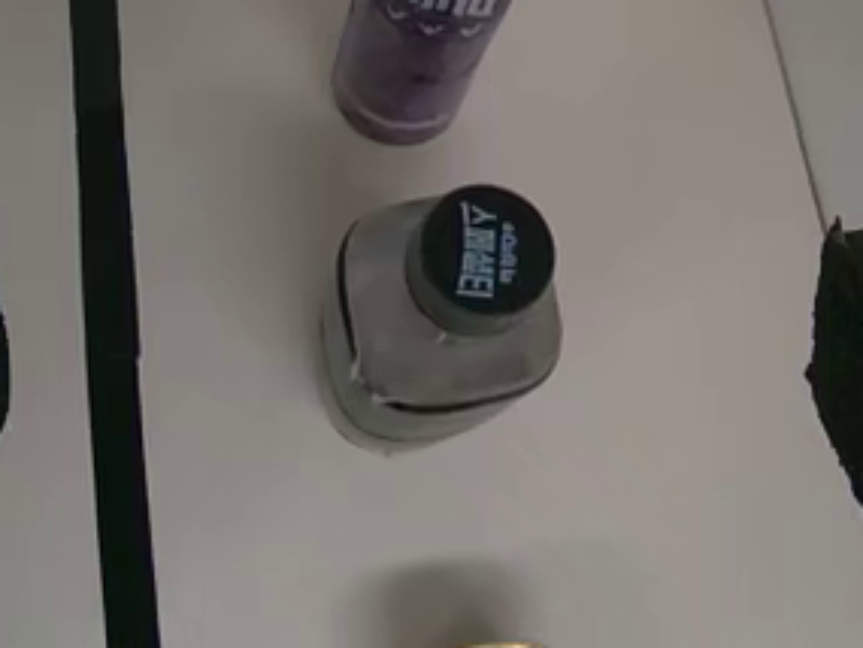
How wide is the cap seen at 482,243, for grasping purposes? about 4.2 cm
What's the distance from my viewpoint to the cap seen at 482,243? about 32.6 cm
